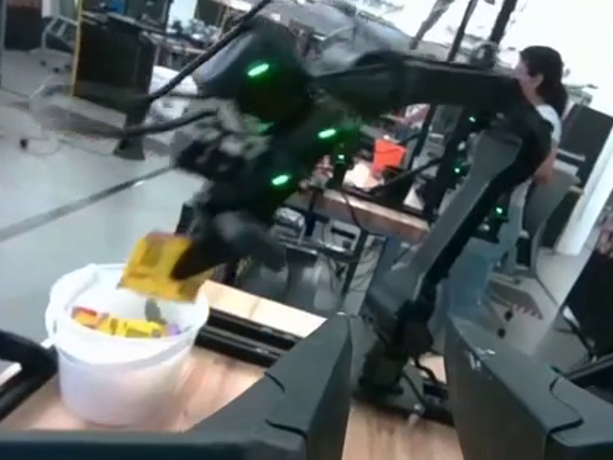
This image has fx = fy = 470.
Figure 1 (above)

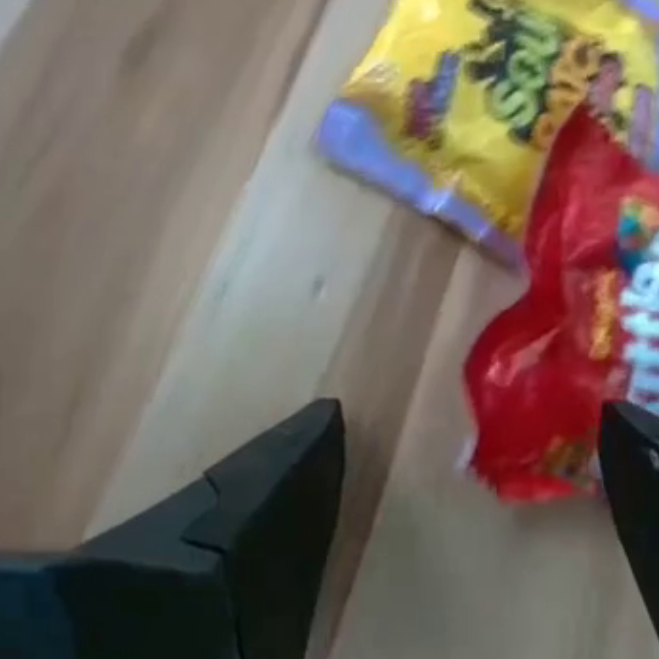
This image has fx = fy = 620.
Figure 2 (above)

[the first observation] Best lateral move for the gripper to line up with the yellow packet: left.
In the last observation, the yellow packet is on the right.
